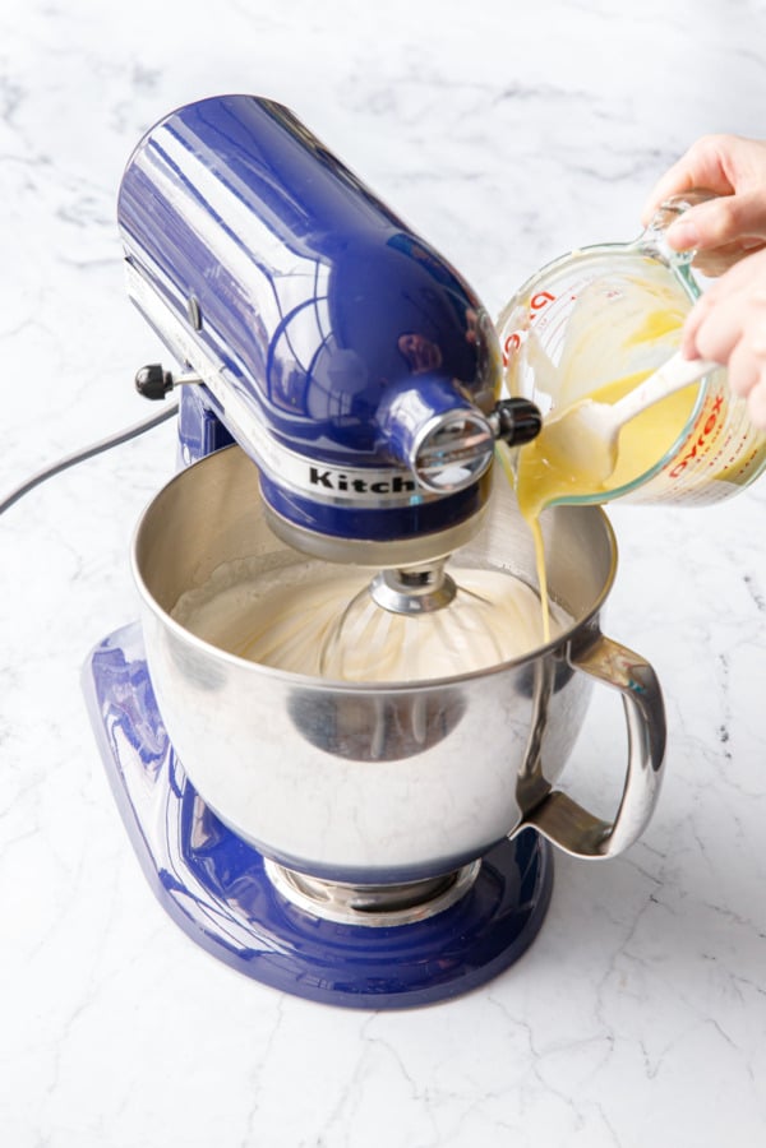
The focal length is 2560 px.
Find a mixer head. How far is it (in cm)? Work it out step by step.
Pixel: (318, 333)
Opposite edges: (169, 119), (460, 544)
Apparent size = sqrt((460 - 169)**2 + (544 - 119)**2) = 515 px
Real size ~ 22.0 cm
Distance = focal length * real size / apparent size = 2560 * 22.0 / 515 = 109.4 cm
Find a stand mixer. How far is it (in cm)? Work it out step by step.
Pixel: (333, 491)
Opposite edges: (250, 96), (410, 1001)
Apparent size = sqrt((410 - 250)**2 + (1001 - 96)**2) = 919 px
Real size ~ 41.2 cm
Distance = focal length * real size / apparent size = 2560 * 41.2 / 919 = 114.8 cm
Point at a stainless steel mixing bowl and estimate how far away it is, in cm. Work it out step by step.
Pixel: (390, 734)
Opposite edges: (148, 646), (658, 772)
Apparent size = sqrt((658 - 148)**2 + (772 - 646)**2) = 525 px
Real size ~ 23.5 cm
Distance = focal length * real size / apparent size = 2560 * 23.5 / 525 = 114.6 cm
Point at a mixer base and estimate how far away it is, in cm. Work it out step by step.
Pixel: (252, 899)
Opposite edges: (91, 716), (485, 980)
Apparent size = sqrt((485 - 91)**2 + (980 - 716)**2) = 474 px
Real size ~ 23.3 cm
Distance = focal length * real size / apparent size = 2560 * 23.3 / 474 = 125.8 cm
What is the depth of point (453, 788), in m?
1.138
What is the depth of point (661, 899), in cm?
127.7
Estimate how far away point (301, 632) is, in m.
1.323
